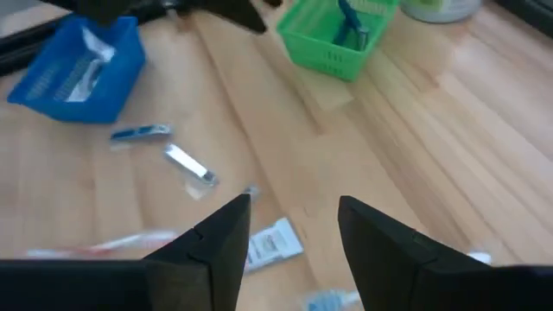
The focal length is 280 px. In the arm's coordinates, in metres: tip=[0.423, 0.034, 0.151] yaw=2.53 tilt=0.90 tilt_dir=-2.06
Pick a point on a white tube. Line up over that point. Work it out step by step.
White tube: at (272, 244)
Spot straight below the gripper: (313, 269)
Offset right in the picture ≈ -0.036 m
Offset up in the picture ≈ 0.021 m
Picture right, in the arm's axes = (cos(yaw), sin(yaw)) = (cos(2.53), sin(2.53)) = (-0.819, 0.574)
Picture up, in the arm's axes = (-sin(yaw), cos(yaw)) = (-0.574, -0.819)
Move = offset right × picture right + offset up × picture up = -0.036 × (-0.819, 0.574) + 0.021 × (-0.574, -0.819) = (0.017, -0.038) m
Target = tip + move = (0.423, 0.034) + (0.017, -0.038) = (0.440, -0.004) m
Distance to move = √(0.017² + (-0.038)²) = 0.042 m
Already lined up (within 0.02 m)? 0.042 ≥ 0.02, so no
